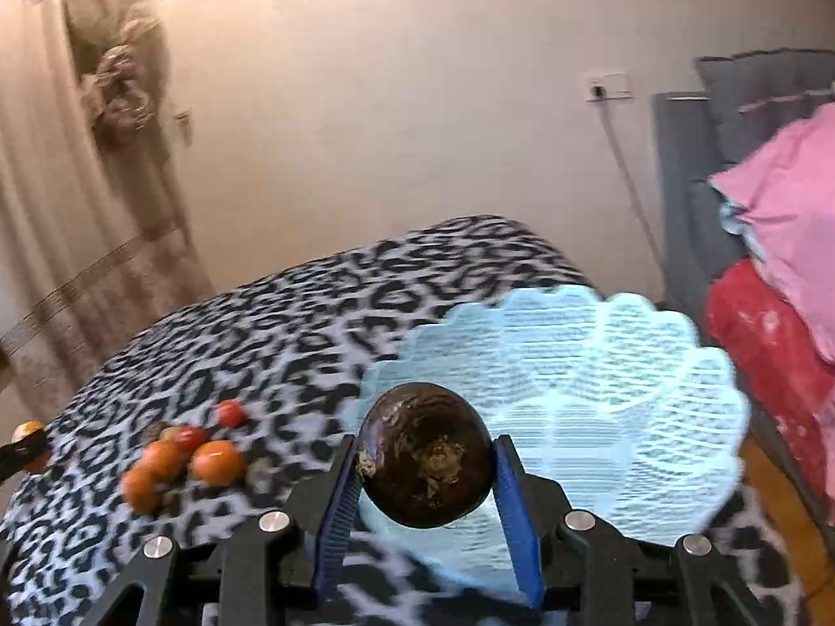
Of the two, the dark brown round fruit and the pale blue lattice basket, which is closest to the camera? dark brown round fruit
